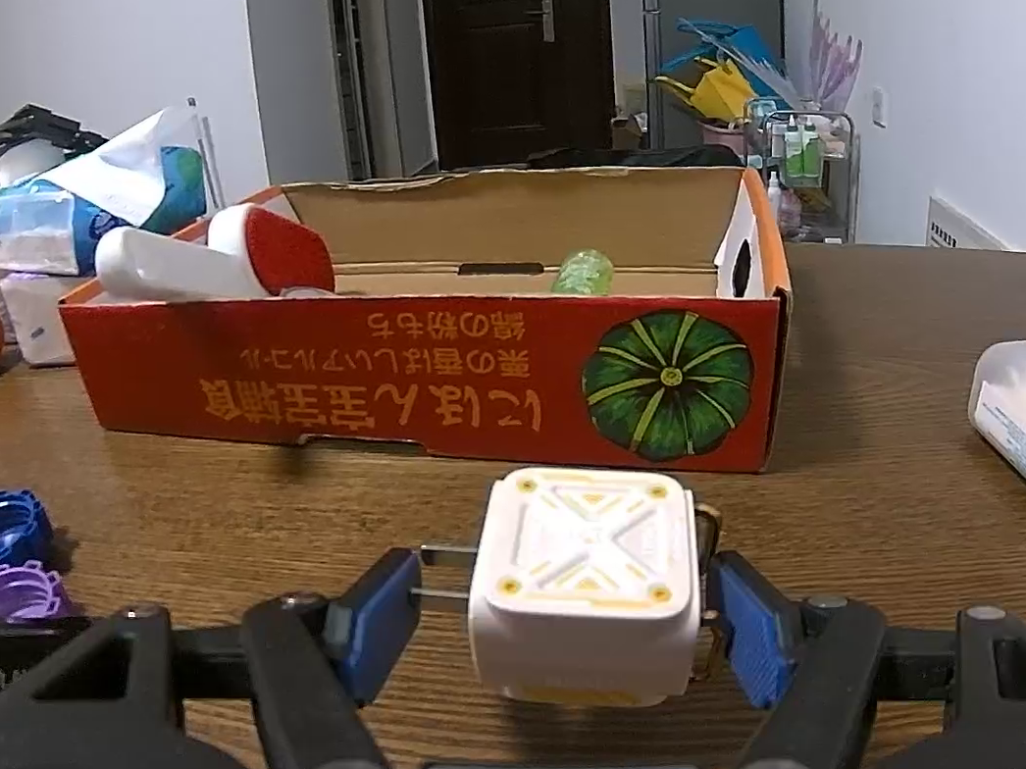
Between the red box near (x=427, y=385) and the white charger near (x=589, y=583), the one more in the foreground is the white charger.
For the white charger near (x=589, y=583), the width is 0.039 m.
